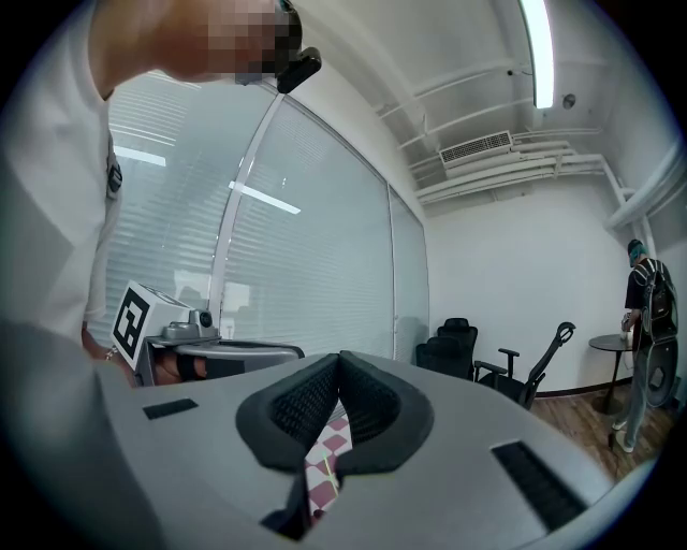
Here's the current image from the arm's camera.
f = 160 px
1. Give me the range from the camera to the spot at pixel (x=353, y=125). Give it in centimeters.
I'd say 107.8 centimeters.
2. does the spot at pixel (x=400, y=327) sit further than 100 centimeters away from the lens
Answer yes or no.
yes
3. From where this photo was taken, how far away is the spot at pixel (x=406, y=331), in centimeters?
Roughly 128.8 centimeters.
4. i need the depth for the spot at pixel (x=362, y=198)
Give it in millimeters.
Looks like 1028 millimeters.
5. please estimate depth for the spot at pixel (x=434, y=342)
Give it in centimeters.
128.0 centimeters from the camera.
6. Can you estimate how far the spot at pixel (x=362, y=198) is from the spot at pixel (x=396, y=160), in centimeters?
I get 117.7 centimeters.
